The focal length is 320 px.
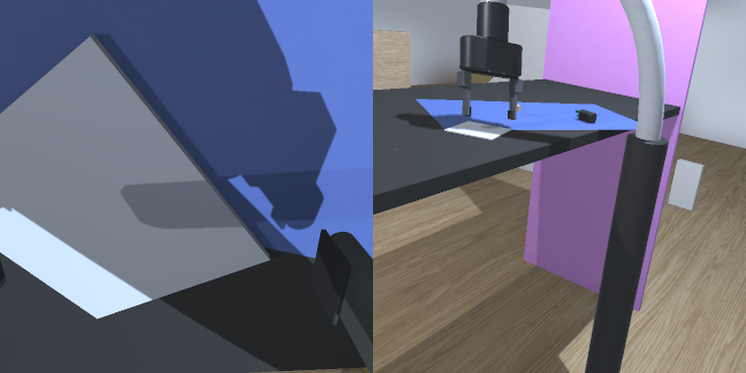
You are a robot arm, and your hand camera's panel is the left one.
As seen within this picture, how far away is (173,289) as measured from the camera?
0.149m

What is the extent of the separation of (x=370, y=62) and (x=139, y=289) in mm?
128

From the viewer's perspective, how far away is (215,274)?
13.9 centimetres

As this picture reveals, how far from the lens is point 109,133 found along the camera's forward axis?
101mm

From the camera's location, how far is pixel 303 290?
144 millimetres

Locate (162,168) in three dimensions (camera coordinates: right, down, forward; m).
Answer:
(-0.008, -0.006, 0.107)

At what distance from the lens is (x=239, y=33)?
0.081 metres

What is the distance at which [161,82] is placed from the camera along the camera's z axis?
3.61 inches

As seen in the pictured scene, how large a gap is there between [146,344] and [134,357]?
0.82 inches

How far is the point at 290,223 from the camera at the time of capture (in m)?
0.119

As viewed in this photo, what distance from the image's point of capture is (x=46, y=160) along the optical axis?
111 millimetres

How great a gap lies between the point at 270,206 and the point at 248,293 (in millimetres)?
56

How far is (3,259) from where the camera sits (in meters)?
0.155

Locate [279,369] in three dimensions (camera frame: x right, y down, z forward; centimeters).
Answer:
(5.7, 11.2, 19.4)

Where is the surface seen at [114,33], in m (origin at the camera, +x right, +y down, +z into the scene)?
(-0.019, -0.041, 0.085)
